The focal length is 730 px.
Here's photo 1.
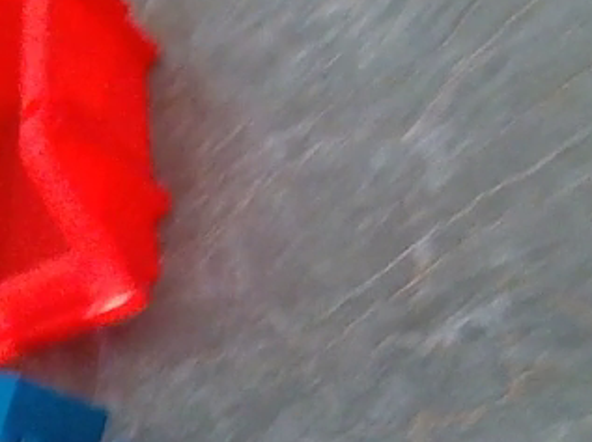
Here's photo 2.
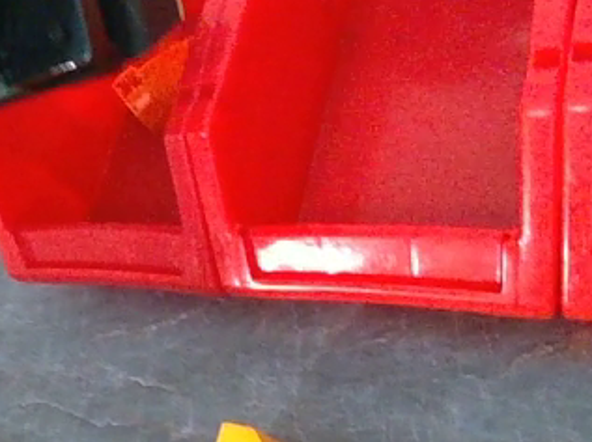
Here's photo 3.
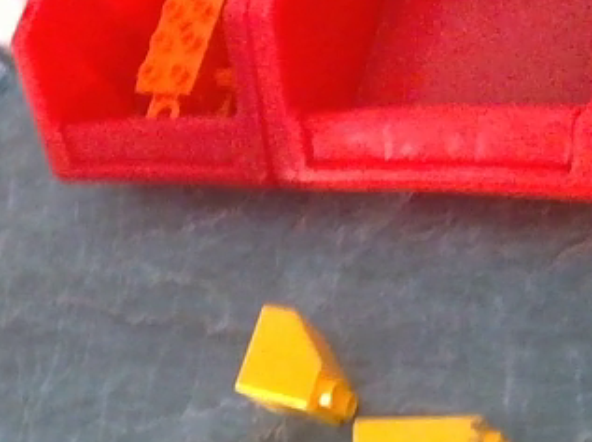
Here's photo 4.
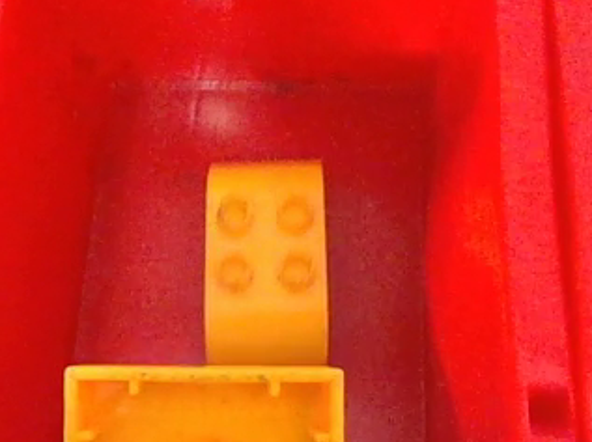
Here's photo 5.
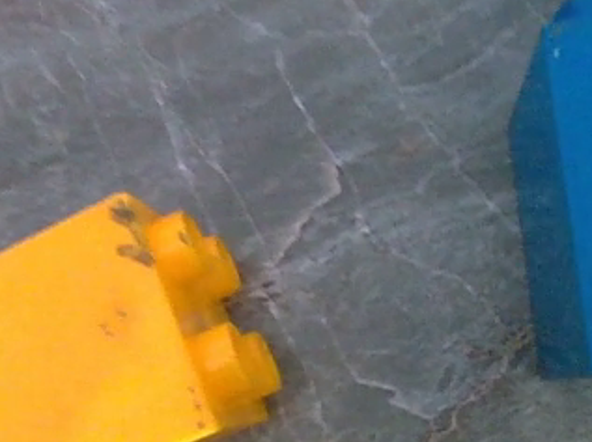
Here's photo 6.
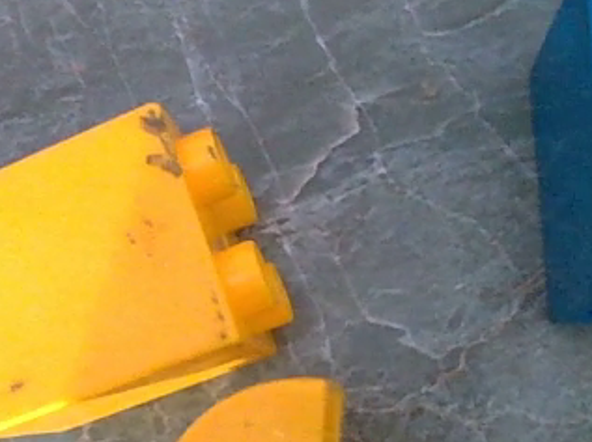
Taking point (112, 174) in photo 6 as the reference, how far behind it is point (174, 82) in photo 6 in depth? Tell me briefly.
My estimate is 3.6 centimeters.
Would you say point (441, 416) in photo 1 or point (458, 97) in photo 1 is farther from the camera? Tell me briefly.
I'd go with point (458, 97) in photo 1.
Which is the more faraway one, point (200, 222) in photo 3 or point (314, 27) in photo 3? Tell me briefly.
Point (200, 222) in photo 3 sits farther back.
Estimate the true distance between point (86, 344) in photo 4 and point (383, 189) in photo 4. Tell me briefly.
It's about 9.8 centimeters.
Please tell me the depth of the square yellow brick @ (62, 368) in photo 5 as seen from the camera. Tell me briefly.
Roughly 8.6 centimeters from the viewpoint.
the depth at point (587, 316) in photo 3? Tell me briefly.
Roughly 24.8 centimeters.
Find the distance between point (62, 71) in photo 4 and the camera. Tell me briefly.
About 19.1 centimeters.
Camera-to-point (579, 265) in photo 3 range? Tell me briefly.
The camera is 25.7 centimeters from point (579, 265) in photo 3.
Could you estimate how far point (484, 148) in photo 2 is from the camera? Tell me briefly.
30.1 centimeters.
